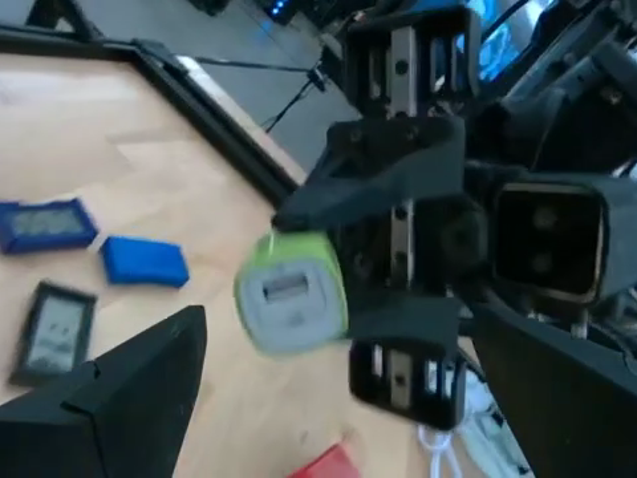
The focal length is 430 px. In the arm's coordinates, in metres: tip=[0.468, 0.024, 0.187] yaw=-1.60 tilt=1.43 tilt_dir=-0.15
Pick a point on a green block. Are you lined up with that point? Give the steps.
Green block: at (292, 292)
Going straight down, the gripper lands at: (327, 327)
Error right in the image ≈ -0.011 m
Error up in the image ≈ 0.005 m
Image right, in the arm's axes = (cos(yaw), sin(yaw)) = (cos(-1.60), sin(-1.60)) = (-0.029, -1.000)
Image up, in the arm's axes = (-sin(yaw), cos(yaw)) = (1.000, -0.029)
Move = error right * image right + error up * image up = -0.011 * (-0.029, -1.000) + 0.005 * (1.000, -0.029) = (0.005, 0.011) m
New position = tip + move = (0.468, 0.024) + (0.005, 0.011) = (0.473, 0.035) m
Length of the move = sqrt(0.005^2 + 0.011^2) = 0.012 m
Lined up (within 0.02 m)? 0.012 < 0.02, so yes
